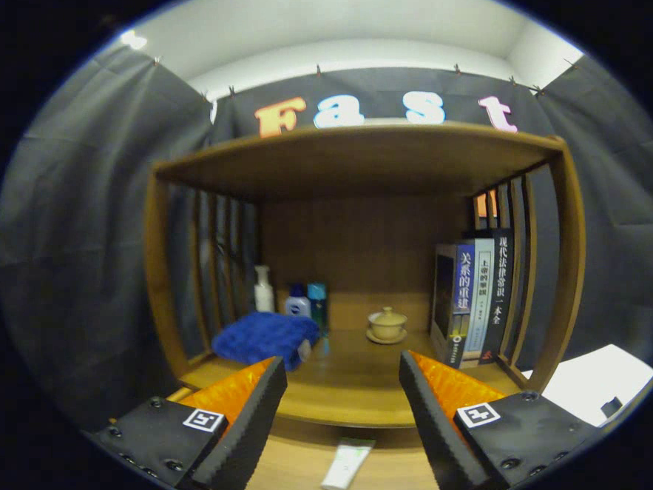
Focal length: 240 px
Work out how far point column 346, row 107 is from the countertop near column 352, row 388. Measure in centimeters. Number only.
118.8

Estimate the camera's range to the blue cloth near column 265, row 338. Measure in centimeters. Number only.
41.8

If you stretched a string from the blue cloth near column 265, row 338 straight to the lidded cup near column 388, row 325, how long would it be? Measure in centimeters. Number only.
25.9

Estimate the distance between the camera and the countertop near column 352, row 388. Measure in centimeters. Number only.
31.9

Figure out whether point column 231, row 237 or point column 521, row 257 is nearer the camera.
point column 521, row 257

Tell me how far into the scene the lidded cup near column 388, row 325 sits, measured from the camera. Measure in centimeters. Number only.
47.9

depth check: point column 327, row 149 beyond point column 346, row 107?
no

